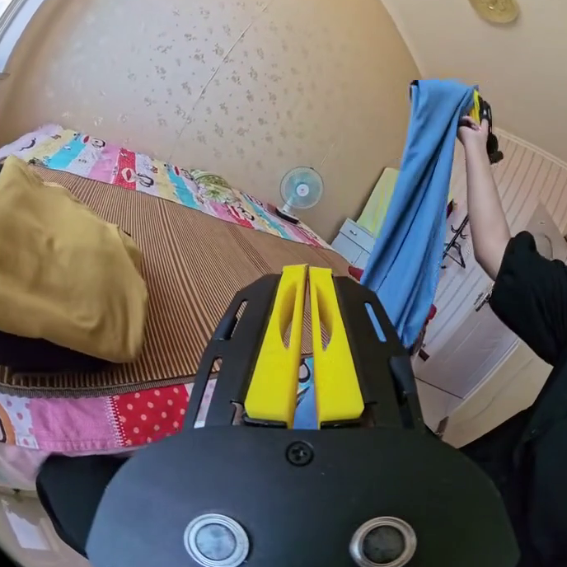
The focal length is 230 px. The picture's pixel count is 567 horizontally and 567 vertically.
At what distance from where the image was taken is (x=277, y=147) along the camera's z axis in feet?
7.368

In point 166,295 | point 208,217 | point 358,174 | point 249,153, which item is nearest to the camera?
point 166,295

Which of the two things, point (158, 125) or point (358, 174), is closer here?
point (158, 125)

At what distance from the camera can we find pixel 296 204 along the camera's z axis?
2418 mm

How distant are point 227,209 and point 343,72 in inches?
81.21

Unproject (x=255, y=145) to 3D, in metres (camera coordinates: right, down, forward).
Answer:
(-0.313, -1.399, 2.136)

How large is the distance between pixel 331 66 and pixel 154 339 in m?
2.849

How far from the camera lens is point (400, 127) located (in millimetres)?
2699

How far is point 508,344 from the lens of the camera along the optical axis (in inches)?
78.72

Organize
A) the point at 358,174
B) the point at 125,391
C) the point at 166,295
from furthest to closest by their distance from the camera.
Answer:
the point at 358,174 → the point at 166,295 → the point at 125,391

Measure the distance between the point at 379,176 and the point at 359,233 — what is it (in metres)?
1.010

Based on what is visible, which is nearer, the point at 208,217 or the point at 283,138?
the point at 208,217

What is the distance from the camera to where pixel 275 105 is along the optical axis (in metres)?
1.917

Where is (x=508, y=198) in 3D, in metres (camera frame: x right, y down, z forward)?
(3.026, -1.147, 2.078)

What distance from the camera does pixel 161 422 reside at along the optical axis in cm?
40.0

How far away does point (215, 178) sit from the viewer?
6.258 feet

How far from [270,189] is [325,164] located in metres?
0.799

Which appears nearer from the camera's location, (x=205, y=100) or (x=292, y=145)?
(x=205, y=100)

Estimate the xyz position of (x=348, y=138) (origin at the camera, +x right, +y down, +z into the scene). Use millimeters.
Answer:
(779, -1835, 2516)

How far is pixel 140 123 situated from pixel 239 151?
3.268 feet

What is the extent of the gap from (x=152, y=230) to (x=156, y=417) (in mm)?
778

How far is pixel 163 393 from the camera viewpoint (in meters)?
0.437

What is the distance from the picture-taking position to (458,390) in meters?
2.456
